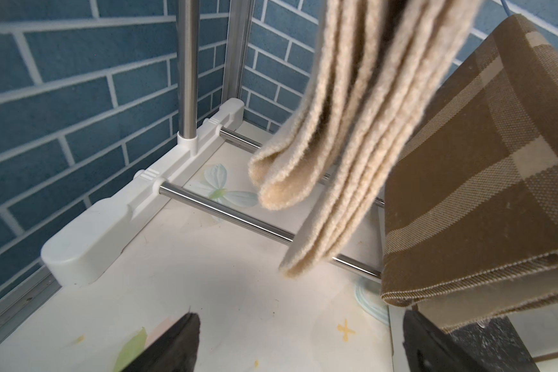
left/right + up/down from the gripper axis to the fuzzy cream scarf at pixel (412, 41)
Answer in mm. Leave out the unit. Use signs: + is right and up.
(31, 96)

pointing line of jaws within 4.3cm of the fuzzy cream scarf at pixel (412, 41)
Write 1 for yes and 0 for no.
0

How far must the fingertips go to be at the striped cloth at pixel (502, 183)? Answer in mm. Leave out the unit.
185

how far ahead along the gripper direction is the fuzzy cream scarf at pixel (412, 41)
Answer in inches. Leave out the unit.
0.3

